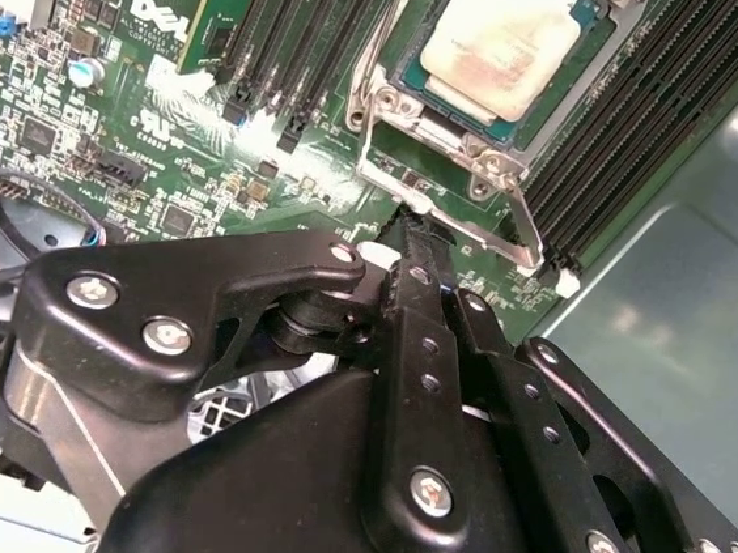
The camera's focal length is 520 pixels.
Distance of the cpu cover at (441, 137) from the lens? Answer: Roughly 19.0 centimeters from the viewpoint.
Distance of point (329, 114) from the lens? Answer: Roughly 19.1 centimeters from the viewpoint.
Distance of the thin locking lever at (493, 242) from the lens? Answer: Roughly 20.9 centimeters from the viewpoint.
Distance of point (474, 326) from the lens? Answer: Roughly 12.1 centimeters from the viewpoint.
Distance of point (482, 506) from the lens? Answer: Roughly 7.2 centimeters from the viewpoint.
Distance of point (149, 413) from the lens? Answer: Roughly 6.8 centimeters from the viewpoint.
